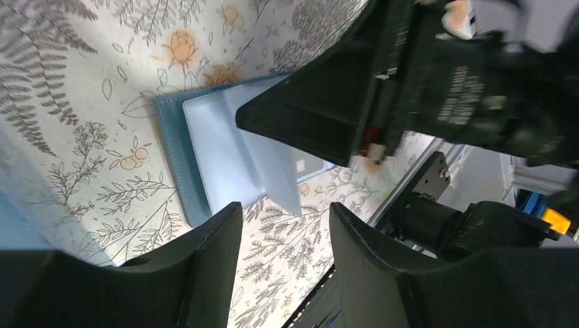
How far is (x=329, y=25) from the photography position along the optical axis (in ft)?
0.869

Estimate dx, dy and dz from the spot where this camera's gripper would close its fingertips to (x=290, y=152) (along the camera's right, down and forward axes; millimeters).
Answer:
(2, -30, 78)

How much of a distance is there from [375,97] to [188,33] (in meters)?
0.135

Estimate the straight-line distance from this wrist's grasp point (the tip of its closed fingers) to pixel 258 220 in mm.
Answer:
133

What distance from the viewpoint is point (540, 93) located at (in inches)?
5.88

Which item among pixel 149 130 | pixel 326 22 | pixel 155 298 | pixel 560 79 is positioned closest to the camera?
pixel 155 298

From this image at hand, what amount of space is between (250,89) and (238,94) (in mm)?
12

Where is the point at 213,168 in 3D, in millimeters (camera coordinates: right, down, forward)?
(-58, 1, 219)

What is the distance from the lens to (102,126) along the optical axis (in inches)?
7.33

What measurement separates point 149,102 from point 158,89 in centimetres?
1.1

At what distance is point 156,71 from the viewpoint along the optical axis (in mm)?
196

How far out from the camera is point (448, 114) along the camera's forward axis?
0.160 metres

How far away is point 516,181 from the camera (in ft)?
2.043

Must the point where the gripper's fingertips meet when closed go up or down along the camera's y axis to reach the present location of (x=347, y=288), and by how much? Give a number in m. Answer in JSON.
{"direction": "down", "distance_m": 0.023}

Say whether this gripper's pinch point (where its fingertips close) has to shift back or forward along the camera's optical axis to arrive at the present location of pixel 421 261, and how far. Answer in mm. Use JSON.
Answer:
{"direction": "back", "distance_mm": 79}

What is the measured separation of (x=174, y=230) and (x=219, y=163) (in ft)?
0.215

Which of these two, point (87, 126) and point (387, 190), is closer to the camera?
point (87, 126)

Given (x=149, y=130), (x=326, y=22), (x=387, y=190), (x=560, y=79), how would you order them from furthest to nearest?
1. (x=387, y=190)
2. (x=326, y=22)
3. (x=149, y=130)
4. (x=560, y=79)

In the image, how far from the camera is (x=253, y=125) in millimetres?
185

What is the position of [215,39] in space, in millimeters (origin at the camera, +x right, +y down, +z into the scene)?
(-55, -92, 212)

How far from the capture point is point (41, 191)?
0.578 ft

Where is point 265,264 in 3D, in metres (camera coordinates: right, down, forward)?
(-0.025, 0.097, 0.294)

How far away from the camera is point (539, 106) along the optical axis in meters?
0.150

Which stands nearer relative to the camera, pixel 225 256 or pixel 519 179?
pixel 225 256

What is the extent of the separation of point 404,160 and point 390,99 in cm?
24.7

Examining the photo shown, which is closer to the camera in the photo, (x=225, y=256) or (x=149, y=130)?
(x=225, y=256)

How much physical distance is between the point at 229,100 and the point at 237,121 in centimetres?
3.9
